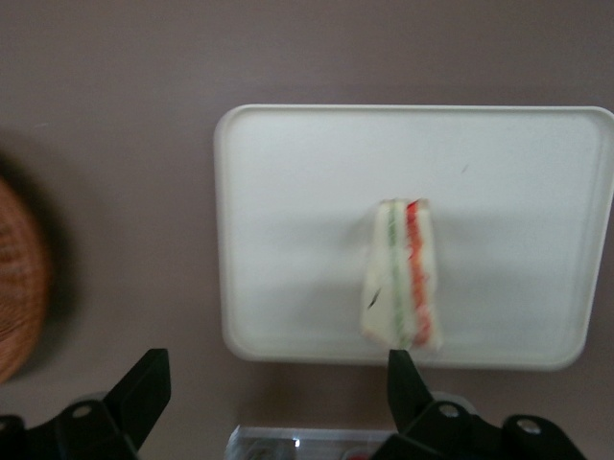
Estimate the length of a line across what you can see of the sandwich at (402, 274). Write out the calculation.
Actual size ≈ 7.3 cm
Endpoints: (364, 274), (436, 274)
Size in pixels = 436 − 364 = 72 px
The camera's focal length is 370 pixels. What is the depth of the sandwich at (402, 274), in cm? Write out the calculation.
Depth = focal length × actual size / size in pixels = 370 × 7.3 / 72 = 37.5 cm
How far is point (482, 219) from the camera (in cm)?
36.4
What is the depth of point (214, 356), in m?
0.416
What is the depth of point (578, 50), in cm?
32.7
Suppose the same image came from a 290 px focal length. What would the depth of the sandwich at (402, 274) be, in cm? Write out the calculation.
Depth = focal length × actual size / size in pixels = 290 × 7.3 / 72 = 29.4 cm
